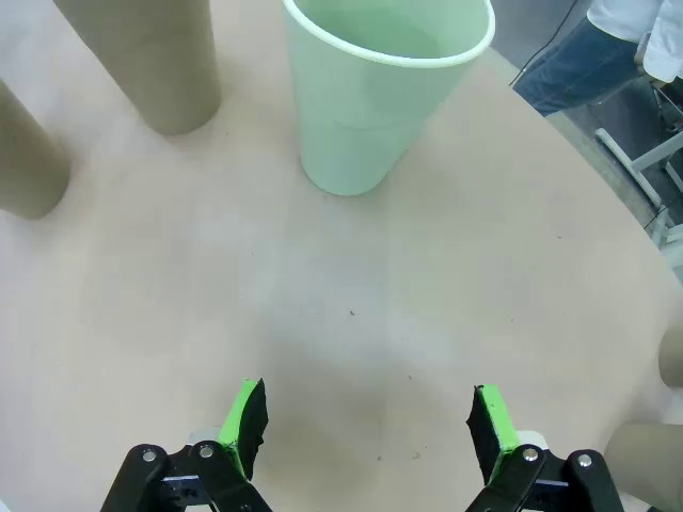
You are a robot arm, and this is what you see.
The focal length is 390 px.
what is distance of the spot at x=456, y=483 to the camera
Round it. 25cm.
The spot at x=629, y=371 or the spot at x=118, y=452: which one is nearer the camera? The spot at x=118, y=452.
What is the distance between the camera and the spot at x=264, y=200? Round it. 27cm.
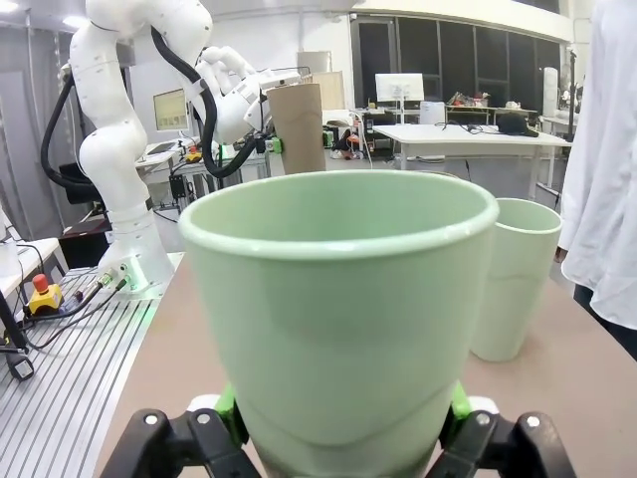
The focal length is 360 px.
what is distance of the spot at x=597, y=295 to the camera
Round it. 53cm.
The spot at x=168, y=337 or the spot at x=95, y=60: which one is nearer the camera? The spot at x=168, y=337.
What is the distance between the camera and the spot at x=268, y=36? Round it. 473cm.
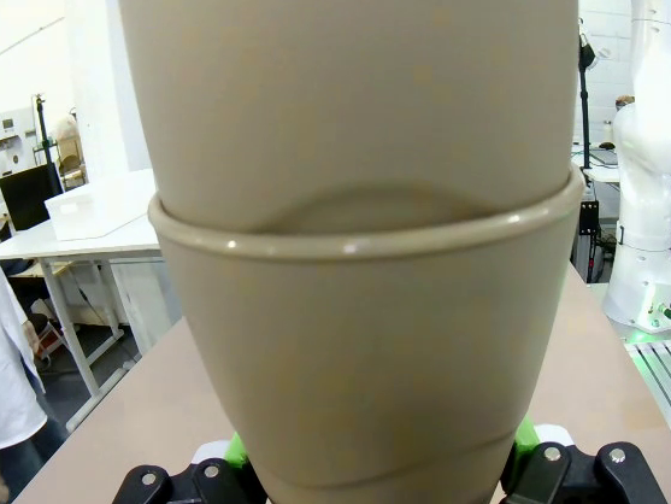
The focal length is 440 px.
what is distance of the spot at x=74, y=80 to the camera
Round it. 172cm.
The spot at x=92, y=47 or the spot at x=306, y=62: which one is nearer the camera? The spot at x=306, y=62.
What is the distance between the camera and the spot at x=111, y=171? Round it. 185cm.
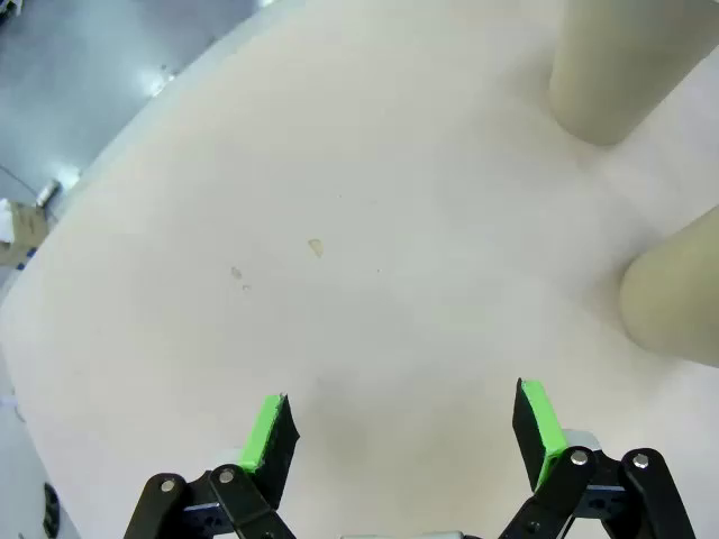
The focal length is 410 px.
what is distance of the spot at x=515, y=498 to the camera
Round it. 21cm.
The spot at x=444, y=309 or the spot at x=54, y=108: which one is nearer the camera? The spot at x=444, y=309.
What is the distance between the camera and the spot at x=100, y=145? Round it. 152cm.
